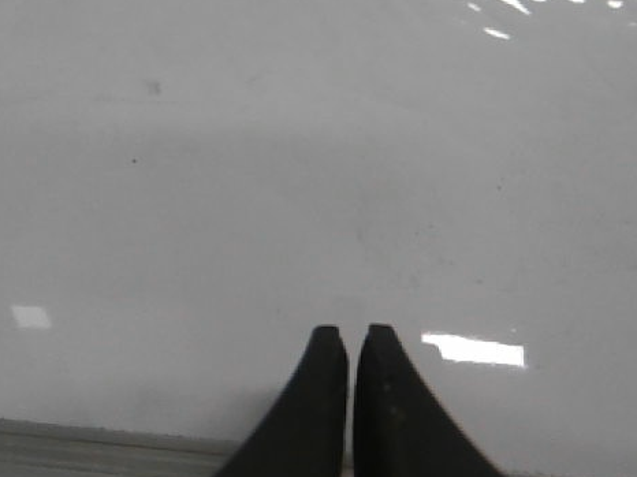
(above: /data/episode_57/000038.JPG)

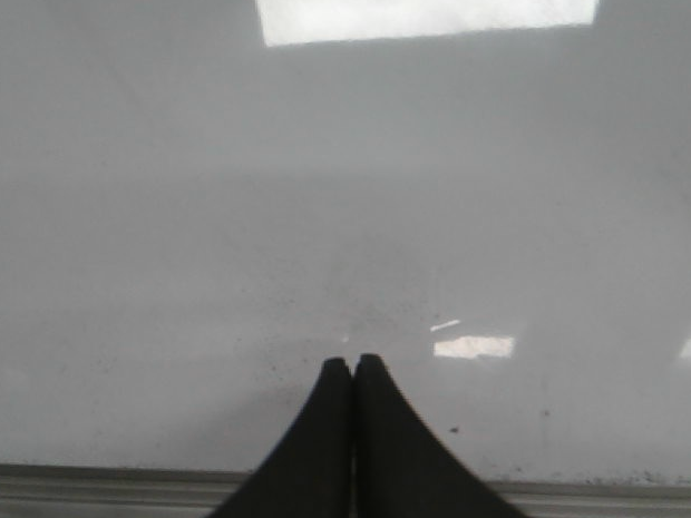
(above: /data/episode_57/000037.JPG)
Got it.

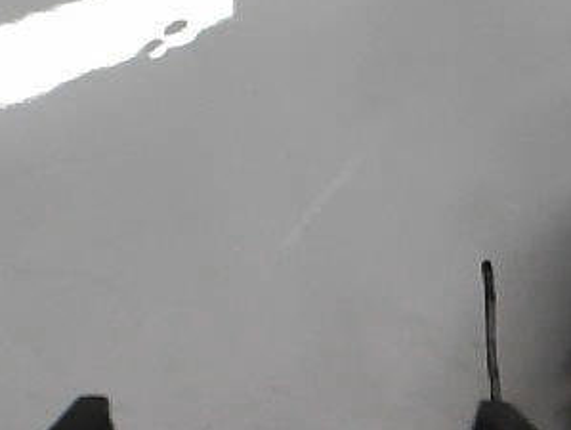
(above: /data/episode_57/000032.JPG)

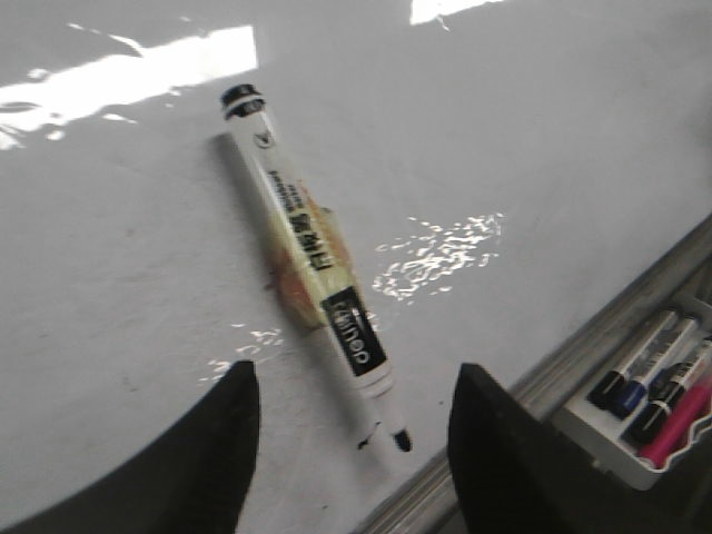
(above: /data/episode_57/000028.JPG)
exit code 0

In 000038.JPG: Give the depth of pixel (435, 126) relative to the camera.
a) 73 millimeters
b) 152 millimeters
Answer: b) 152 millimeters
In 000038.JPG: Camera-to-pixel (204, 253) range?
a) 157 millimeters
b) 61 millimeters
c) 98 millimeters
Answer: a) 157 millimeters
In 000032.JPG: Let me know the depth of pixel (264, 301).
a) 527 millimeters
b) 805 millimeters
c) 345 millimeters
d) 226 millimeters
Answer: d) 226 millimeters
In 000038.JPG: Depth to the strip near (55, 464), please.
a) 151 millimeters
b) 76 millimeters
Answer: a) 151 millimeters
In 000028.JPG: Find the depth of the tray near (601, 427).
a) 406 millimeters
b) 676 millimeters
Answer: a) 406 millimeters
